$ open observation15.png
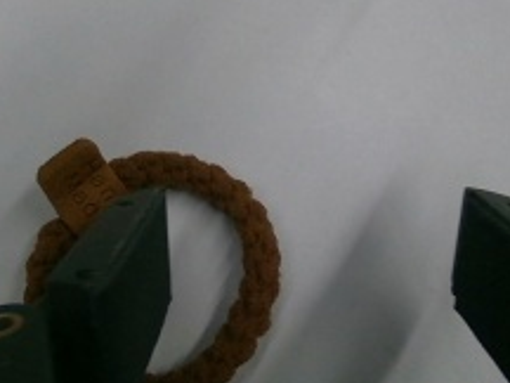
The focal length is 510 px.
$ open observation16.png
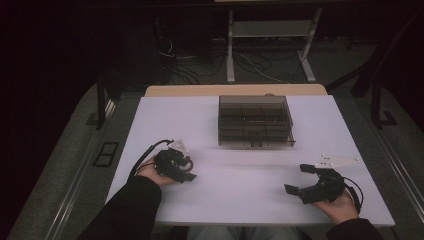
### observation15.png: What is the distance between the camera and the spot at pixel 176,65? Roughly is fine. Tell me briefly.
Somewhere near 13 cm.

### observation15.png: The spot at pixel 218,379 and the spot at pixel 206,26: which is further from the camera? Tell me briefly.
The spot at pixel 206,26, by depth.

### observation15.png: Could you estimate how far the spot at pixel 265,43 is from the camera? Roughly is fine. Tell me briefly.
14 cm or so.

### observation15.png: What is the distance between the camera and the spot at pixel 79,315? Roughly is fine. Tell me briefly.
The depth is 6 cm.

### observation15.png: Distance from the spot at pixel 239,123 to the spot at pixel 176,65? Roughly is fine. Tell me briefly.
The distance is about 2 cm.

